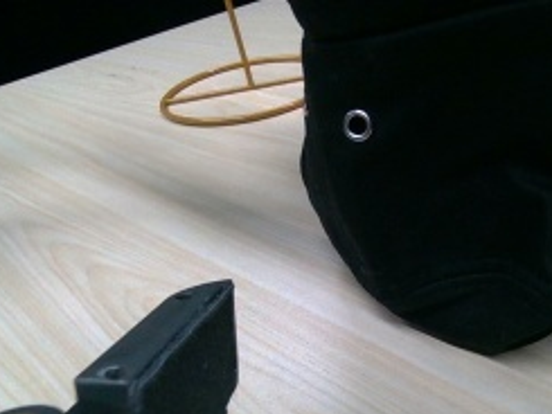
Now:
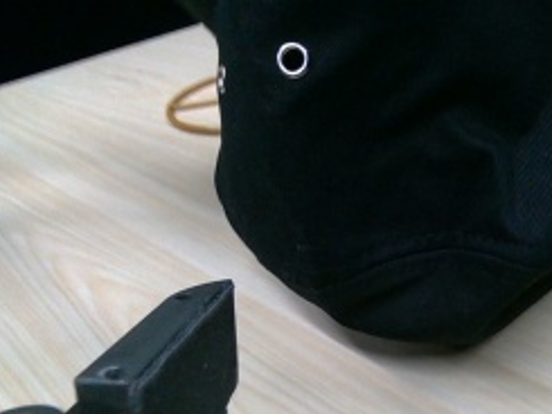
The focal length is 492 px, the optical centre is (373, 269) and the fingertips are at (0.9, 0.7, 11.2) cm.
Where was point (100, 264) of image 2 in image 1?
[95, 250]
